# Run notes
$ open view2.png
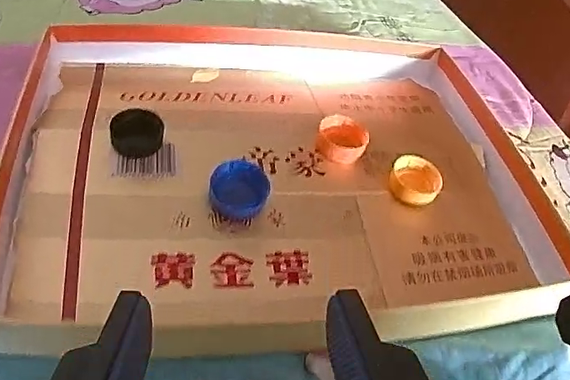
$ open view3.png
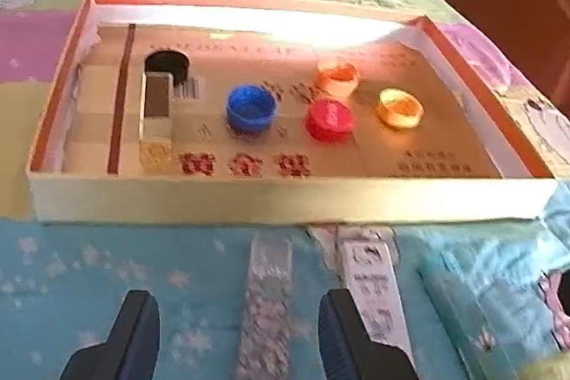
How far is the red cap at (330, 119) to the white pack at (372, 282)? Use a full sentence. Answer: The 3D distance between the red cap at (330, 119) and the white pack at (372, 282) comes to 119 millimeters.
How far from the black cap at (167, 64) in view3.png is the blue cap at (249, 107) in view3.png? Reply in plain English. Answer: Straight-line distance, the blue cap at (249, 107) in view3.png to the black cap at (167, 64) in view3.png: 65 millimeters.
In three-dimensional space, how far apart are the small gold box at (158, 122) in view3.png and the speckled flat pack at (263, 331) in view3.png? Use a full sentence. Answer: From the small gold box at (158, 122) in view3.png to the speckled flat pack at (263, 331) in view3.png it is 138 millimeters.
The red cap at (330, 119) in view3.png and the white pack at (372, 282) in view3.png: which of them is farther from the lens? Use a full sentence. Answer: Comparing how far the red cap at (330, 119) in view3.png and the white pack at (372, 282) in view3.png are from the camera, the farther is the red cap.
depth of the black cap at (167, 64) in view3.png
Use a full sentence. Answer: The distance from the camera to the black cap at (167, 64) in view3.png is 331 millimeters.
